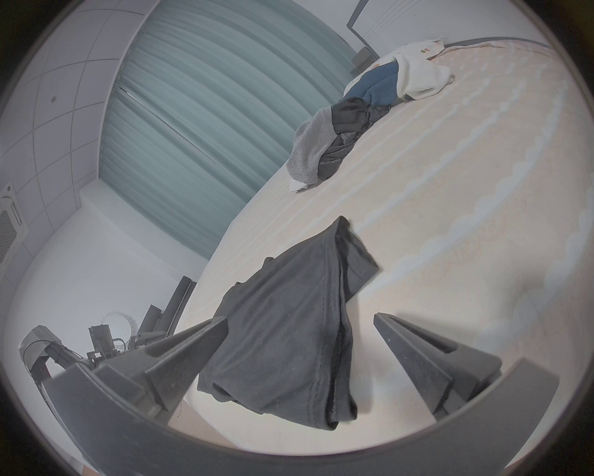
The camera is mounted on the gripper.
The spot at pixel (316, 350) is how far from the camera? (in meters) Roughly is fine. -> About 0.11 m.
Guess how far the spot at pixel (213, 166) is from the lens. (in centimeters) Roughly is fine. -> About 156 cm.
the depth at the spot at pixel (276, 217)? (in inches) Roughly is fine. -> About 18 in.
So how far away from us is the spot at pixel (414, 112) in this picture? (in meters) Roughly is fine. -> About 0.22 m.
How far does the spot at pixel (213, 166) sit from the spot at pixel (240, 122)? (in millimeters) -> About 565 mm.
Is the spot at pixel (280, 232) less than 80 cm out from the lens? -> Yes.
